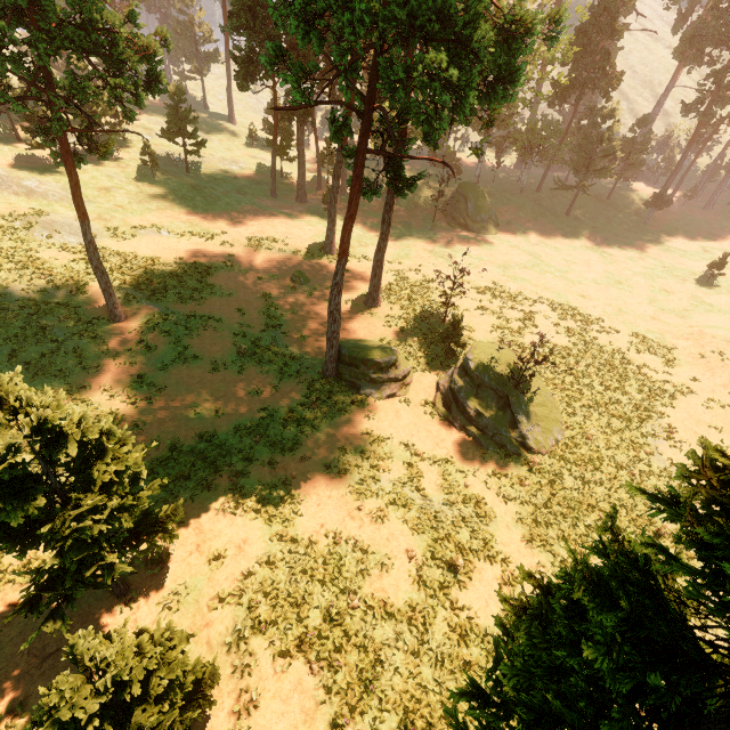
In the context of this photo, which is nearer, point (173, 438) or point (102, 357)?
point (173, 438)

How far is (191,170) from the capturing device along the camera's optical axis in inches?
1793

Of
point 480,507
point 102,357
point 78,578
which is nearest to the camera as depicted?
point 78,578

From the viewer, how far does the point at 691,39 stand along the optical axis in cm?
4700

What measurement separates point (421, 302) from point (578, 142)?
36.9 meters

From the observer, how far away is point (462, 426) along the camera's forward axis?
69.5 feet

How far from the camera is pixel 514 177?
64125mm

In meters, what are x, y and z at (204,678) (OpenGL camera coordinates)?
(-4.13, -8.06, -9.40)

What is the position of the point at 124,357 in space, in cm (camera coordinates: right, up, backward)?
(-1398, 43, -2125)

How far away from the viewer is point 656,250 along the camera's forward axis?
162ft

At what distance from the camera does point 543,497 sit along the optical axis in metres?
18.6

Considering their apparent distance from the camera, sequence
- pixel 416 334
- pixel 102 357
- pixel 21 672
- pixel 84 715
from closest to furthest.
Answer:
pixel 84 715, pixel 21 672, pixel 102 357, pixel 416 334

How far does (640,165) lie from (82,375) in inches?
2815

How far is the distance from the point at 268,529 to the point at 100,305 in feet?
63.0

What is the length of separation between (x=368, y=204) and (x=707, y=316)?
133ft

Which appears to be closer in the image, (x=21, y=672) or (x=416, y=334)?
(x=21, y=672)

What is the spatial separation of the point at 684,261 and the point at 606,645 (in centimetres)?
6003

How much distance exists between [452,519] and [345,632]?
6.69 metres

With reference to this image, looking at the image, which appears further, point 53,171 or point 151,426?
point 53,171

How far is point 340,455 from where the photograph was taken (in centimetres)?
1869

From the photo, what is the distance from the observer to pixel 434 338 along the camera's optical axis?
2792 cm

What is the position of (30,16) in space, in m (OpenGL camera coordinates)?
(-13.33, 13.87, -14.53)

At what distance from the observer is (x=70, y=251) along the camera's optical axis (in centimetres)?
2691
